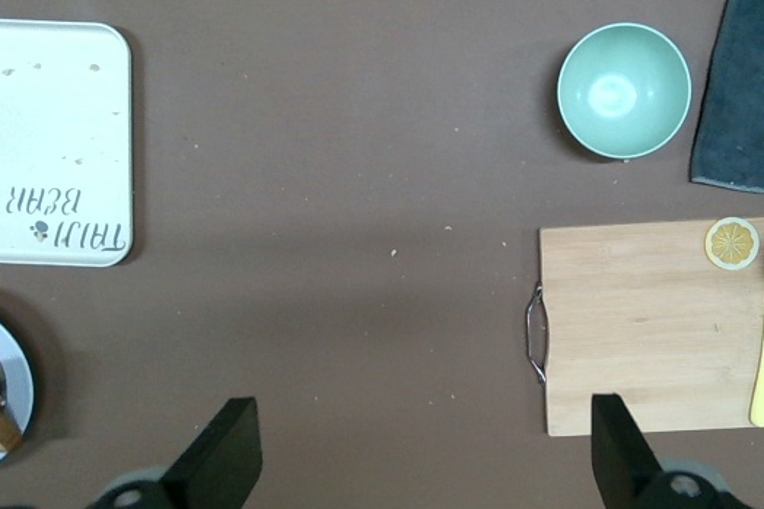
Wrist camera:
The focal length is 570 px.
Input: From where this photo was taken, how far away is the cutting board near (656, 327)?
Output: 0.618 m
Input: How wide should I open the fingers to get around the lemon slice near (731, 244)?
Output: 0.057 m
